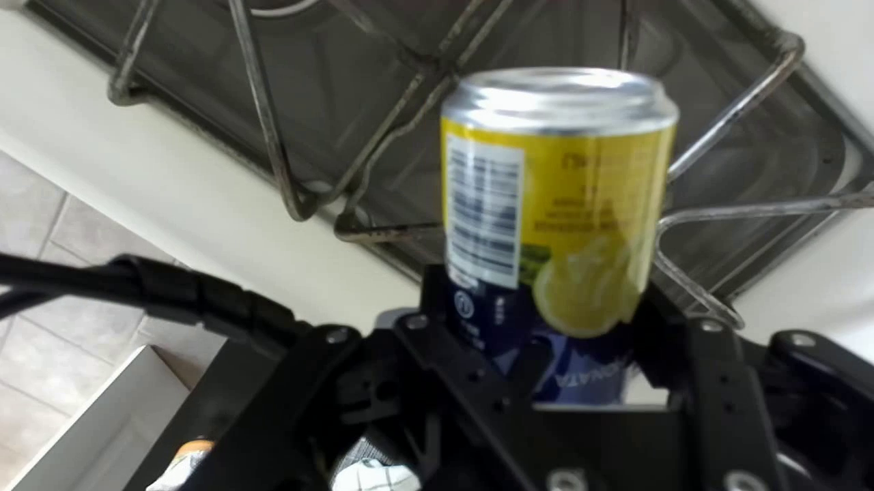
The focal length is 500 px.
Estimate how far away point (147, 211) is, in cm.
28.5
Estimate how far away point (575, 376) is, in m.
0.129
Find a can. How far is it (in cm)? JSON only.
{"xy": [556, 134], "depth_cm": 10.3}
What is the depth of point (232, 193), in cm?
28.2
